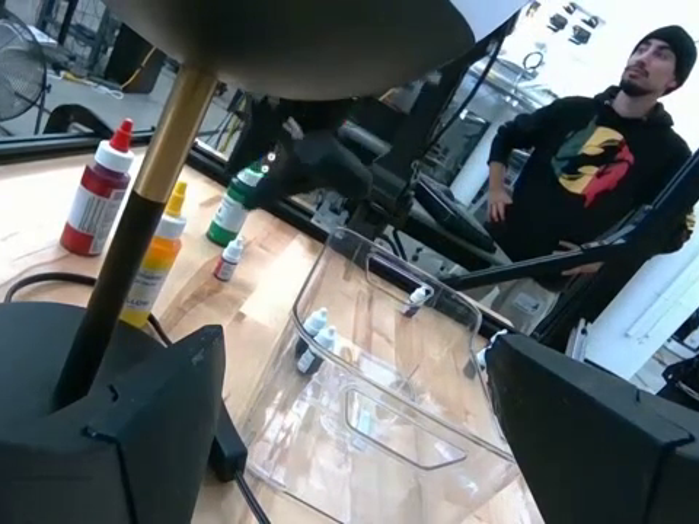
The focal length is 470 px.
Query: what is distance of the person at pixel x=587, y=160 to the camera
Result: 1671 mm
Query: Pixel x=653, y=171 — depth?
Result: 1596 mm
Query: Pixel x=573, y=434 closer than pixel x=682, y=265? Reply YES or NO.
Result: YES
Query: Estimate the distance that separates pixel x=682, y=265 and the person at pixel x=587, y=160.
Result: 1318 mm
